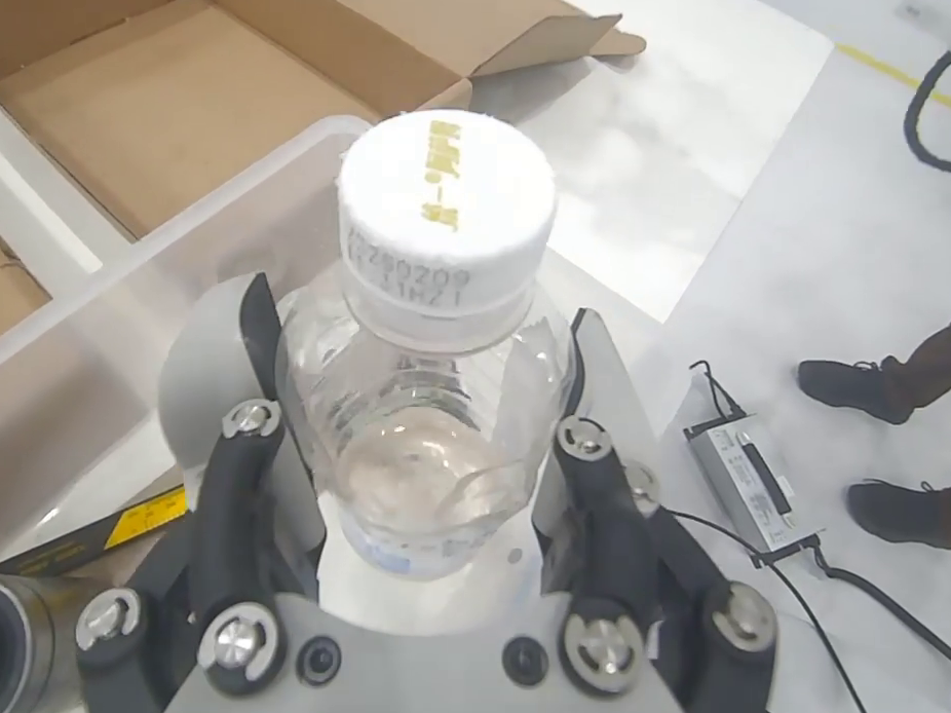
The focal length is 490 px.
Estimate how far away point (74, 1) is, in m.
0.377
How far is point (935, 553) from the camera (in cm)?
95.2
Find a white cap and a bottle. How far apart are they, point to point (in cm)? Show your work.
White cap: pixel (447, 199), depth ≈ 7.7 cm
Bottle: pixel (424, 369), depth ≈ 9.4 cm
Difference across the image ≈ 2.8 cm
Depth difference = 9.4 − 7.7 = 1.7 cm
Distance = √(difference across the image² + depth difference²) = √(2.8² + 1.7²) = 3.3 cm
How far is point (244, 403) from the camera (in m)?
0.097
